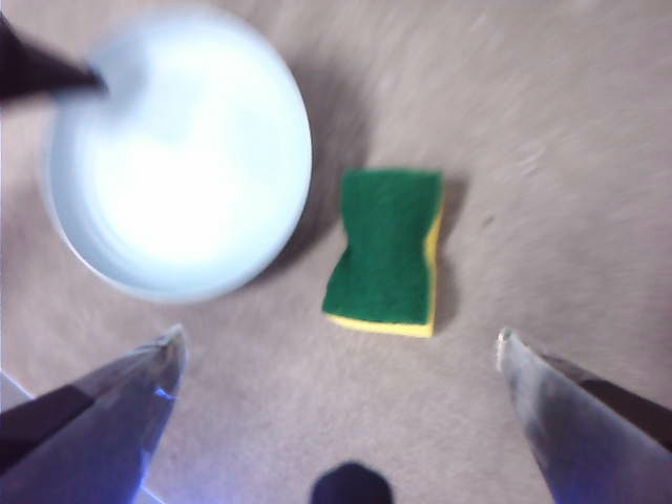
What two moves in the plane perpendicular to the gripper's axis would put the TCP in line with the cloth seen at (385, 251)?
The gripper should go 1.0 inches to the right and 1.3 inches down.
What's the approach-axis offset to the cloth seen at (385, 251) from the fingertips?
Estimated 6.0 inches.
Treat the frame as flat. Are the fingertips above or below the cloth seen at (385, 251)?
The fingertips appear below the cloth seen at (385, 251) in the frame.
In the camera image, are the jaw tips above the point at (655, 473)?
Yes.
